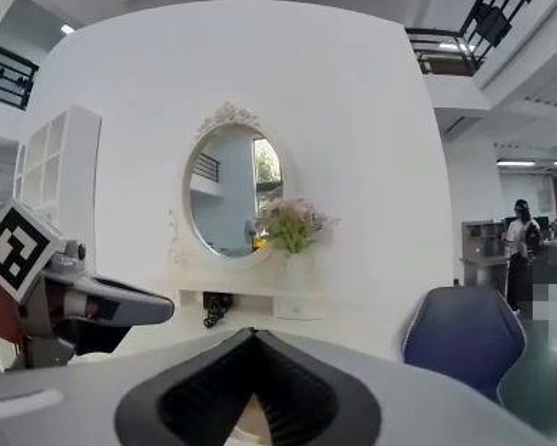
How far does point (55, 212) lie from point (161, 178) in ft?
2.361

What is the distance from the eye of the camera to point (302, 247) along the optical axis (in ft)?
2.354

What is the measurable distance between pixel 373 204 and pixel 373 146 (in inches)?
8.69

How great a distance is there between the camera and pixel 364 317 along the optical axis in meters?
0.766

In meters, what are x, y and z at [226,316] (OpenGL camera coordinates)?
(-0.176, -0.326, -0.705)

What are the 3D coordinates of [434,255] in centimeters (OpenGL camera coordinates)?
(59.4, -12.1, -73.9)

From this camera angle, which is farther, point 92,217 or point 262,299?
point 92,217

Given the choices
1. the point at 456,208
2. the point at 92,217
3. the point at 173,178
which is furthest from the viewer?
the point at 456,208

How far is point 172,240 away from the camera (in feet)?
2.981

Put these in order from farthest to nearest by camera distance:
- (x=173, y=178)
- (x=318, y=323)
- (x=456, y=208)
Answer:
(x=456, y=208) → (x=173, y=178) → (x=318, y=323)

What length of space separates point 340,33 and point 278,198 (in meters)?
0.839

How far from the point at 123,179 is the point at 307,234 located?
1070 millimetres

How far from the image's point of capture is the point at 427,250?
745 millimetres

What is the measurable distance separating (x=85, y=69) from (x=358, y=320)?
273.2 centimetres

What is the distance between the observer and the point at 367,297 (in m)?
0.770

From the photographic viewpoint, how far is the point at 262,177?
0.863 metres

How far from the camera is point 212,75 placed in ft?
3.052

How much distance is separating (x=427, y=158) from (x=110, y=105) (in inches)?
71.99

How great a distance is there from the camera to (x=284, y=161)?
0.811m

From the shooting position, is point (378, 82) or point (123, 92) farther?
point (123, 92)

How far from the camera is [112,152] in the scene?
1087mm

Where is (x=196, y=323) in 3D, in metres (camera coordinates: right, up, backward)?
(-0.265, -0.333, -0.645)

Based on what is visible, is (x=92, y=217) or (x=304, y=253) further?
(x=92, y=217)
